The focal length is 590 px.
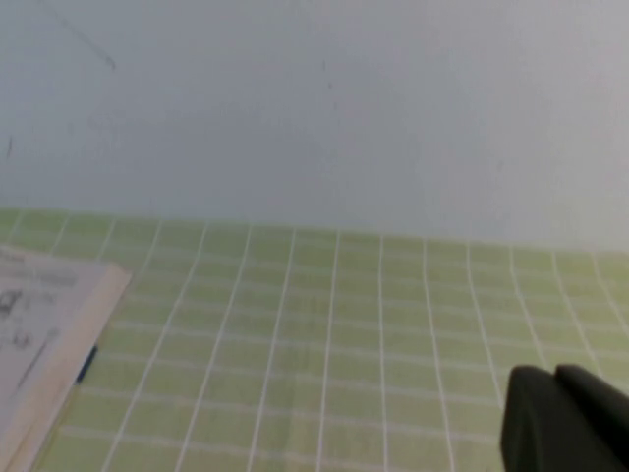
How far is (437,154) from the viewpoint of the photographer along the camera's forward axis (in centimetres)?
61.7

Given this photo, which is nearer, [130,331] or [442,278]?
[130,331]

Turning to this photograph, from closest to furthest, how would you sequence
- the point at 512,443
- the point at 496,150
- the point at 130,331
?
the point at 512,443, the point at 130,331, the point at 496,150

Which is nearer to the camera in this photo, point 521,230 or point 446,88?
point 446,88

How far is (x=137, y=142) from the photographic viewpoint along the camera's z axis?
62.4cm

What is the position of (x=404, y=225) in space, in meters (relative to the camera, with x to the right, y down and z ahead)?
(0.104, -0.027, 0.674)

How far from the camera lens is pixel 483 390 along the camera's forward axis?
49.6 cm

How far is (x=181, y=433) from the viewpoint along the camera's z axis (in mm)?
431

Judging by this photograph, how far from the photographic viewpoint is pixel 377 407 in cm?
47.0

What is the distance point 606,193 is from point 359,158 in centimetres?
26.4

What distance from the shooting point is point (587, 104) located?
57.5 centimetres

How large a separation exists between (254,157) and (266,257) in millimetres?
106

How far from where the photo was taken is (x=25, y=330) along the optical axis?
479 millimetres

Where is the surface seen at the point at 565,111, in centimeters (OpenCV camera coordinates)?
(24.4, -13.4, 58.1)

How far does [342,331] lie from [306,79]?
0.24 m

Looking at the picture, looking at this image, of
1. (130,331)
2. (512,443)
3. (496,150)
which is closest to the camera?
(512,443)

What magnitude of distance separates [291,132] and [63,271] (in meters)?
0.26

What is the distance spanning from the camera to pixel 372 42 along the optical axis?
0.55m

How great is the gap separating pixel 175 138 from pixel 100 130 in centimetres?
7.7

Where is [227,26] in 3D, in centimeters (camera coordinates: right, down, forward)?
(-7.7, -20.3, 54.3)

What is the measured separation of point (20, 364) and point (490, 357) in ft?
1.27

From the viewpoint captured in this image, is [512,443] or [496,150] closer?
[512,443]

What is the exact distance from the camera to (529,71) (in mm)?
557
